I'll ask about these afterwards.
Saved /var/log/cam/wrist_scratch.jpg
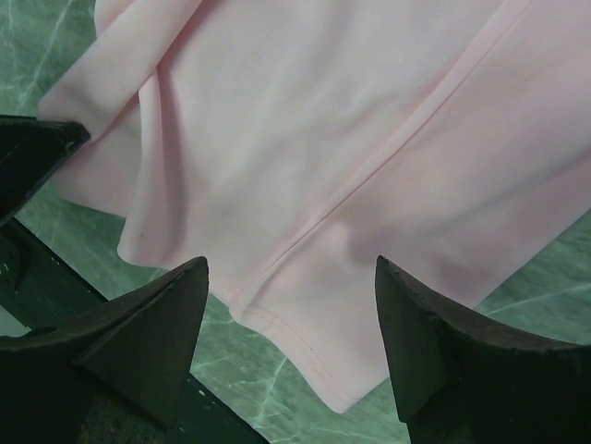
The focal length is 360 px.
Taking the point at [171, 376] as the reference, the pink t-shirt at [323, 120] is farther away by 8.0 cm.
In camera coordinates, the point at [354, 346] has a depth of 22.8 cm.
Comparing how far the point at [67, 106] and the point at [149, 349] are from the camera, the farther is the point at [67, 106].
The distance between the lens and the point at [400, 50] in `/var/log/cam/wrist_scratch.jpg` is 16.1 cm.
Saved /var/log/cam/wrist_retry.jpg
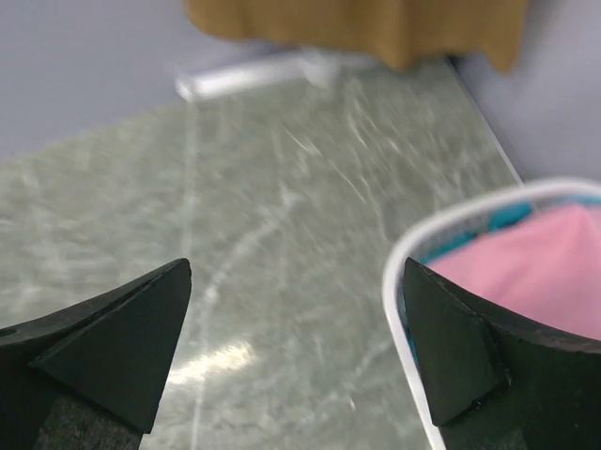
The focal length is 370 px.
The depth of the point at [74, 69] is 41.8 cm.
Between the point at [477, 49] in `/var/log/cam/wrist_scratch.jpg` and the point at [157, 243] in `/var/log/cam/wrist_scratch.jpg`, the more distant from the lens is the point at [157, 243] in `/var/log/cam/wrist_scratch.jpg`.
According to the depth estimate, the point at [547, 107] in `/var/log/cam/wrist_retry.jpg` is 37.8 cm from the camera.
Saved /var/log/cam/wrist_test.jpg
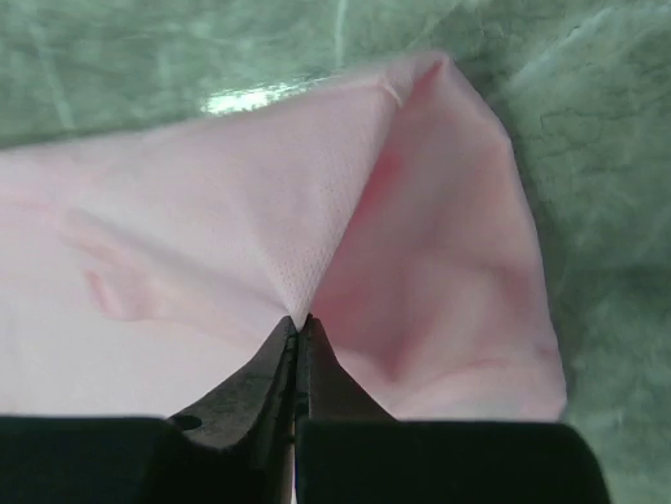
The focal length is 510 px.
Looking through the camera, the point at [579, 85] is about 14.9 cm away.
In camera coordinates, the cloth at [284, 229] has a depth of 20.8 cm.
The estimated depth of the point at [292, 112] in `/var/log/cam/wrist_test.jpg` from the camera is 18.8 cm.
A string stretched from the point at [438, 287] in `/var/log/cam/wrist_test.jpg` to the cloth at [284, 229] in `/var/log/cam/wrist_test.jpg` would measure 6.6 cm.
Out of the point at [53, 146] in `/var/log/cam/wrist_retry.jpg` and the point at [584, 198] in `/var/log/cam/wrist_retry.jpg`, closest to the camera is the point at [584, 198] in `/var/log/cam/wrist_retry.jpg`.
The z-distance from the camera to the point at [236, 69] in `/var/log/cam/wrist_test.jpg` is 19.0 cm.
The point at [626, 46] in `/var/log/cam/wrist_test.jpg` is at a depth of 14.2 cm.
